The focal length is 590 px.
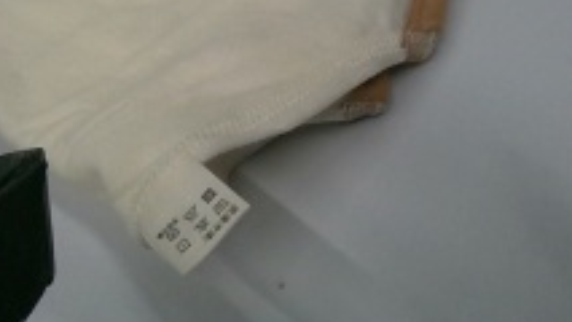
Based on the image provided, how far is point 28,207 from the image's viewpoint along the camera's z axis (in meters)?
0.08

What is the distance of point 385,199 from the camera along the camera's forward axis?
154 millimetres

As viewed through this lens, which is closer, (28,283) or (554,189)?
(28,283)

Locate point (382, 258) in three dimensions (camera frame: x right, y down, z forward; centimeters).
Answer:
(2.4, 2.4, 14.7)

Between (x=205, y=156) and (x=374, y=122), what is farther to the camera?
(x=374, y=122)

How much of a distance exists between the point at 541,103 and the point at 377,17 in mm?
51

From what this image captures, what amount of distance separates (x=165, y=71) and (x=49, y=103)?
0.04 m

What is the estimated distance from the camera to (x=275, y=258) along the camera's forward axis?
150mm

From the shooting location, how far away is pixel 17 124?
0.547 feet

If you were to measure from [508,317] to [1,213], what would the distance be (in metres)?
0.11

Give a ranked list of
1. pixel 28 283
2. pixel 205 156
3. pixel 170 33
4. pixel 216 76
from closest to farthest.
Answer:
pixel 28 283 → pixel 205 156 → pixel 216 76 → pixel 170 33

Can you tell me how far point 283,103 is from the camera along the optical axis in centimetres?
14.8

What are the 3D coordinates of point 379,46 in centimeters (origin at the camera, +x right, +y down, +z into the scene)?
(2.6, -3.1, 15.9)

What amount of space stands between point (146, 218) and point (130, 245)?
3.3cm

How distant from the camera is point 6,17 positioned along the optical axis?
194mm

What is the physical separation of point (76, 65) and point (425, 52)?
0.11m

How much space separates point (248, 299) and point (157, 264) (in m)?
0.03

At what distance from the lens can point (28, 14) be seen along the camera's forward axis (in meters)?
0.20

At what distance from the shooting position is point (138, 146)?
0.14 meters

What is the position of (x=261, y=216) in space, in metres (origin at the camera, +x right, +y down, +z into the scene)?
(-0.007, 0.014, 0.157)

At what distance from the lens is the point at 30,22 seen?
19.3cm

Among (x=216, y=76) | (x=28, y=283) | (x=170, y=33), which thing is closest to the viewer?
(x=28, y=283)

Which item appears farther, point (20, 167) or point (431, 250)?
point (431, 250)
